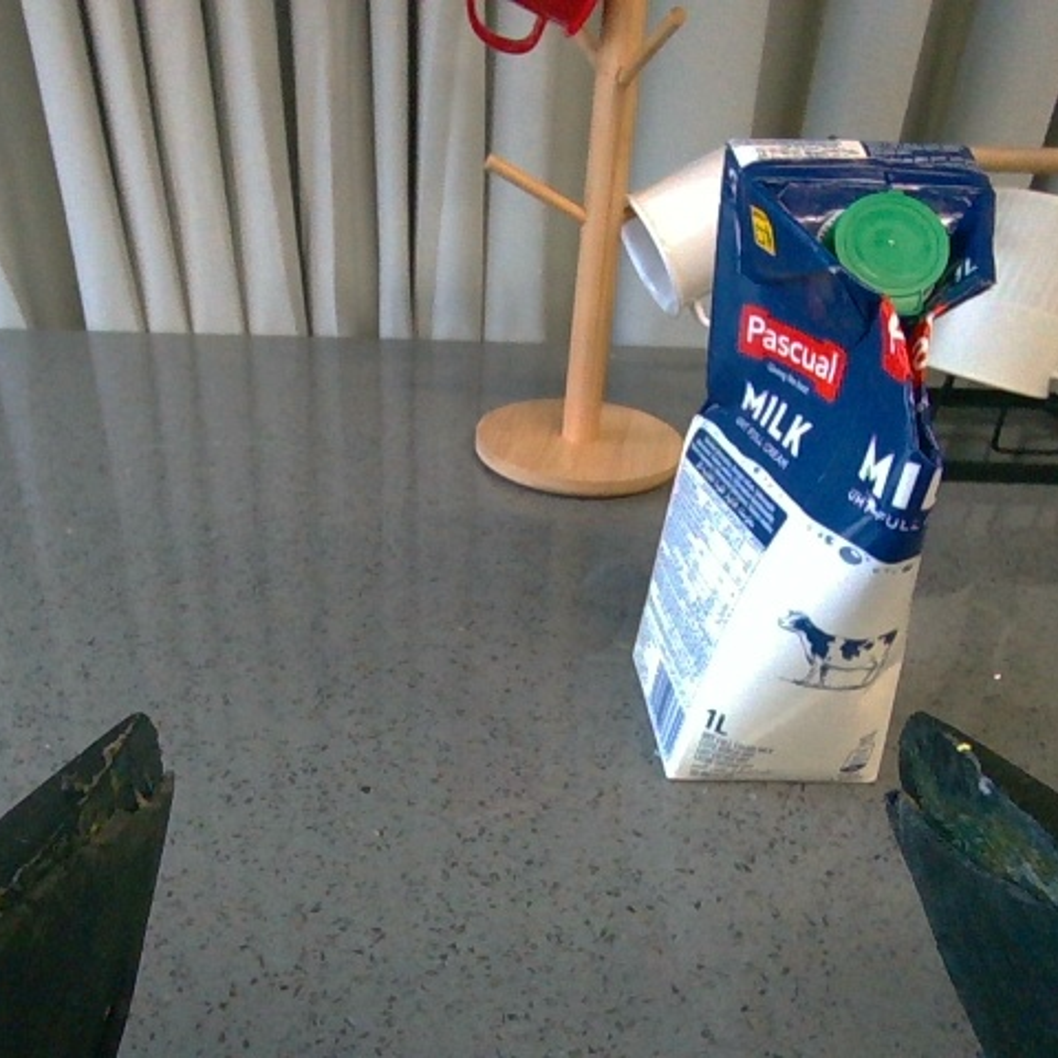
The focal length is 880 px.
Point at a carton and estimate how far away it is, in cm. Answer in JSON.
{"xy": [772, 638], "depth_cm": 25.9}
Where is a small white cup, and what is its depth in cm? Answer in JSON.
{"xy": [1006, 340], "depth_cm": 46.2}
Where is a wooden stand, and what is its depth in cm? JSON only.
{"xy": [576, 446], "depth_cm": 52.2}
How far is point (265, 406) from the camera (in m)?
0.604
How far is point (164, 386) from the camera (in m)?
0.631
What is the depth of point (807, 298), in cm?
23.9
